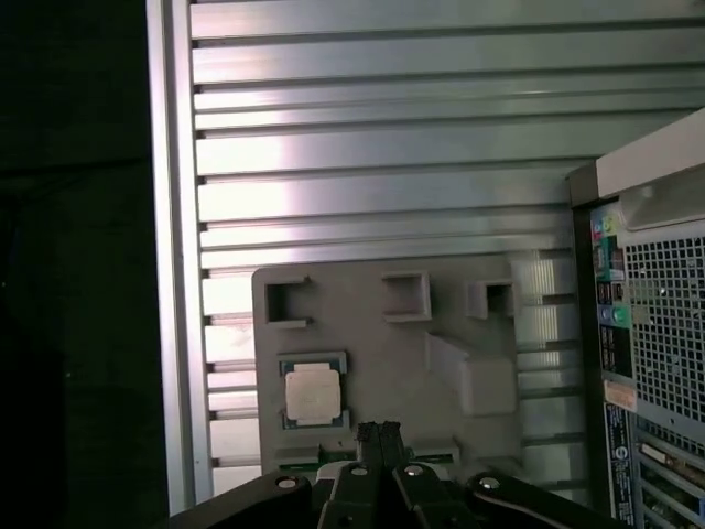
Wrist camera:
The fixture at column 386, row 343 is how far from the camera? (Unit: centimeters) 36.3 centimeters
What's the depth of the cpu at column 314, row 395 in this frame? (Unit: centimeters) 34.6 centimeters
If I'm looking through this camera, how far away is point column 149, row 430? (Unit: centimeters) 117.3 centimeters
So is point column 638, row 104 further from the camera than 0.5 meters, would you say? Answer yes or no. No
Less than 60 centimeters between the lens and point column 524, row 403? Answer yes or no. Yes
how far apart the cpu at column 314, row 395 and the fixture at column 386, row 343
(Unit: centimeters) 7.2 centimeters
